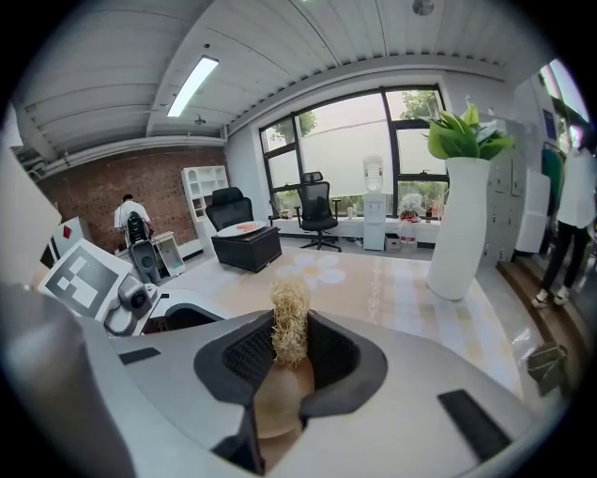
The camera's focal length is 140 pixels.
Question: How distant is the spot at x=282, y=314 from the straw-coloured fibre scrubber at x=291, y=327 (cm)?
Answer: 1

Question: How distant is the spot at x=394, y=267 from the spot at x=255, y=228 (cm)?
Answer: 38

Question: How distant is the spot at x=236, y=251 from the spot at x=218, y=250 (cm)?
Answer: 10

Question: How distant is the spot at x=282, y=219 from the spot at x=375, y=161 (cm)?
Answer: 206

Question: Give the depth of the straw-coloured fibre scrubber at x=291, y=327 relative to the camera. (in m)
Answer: 0.09

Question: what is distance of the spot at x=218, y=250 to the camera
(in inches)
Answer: 17

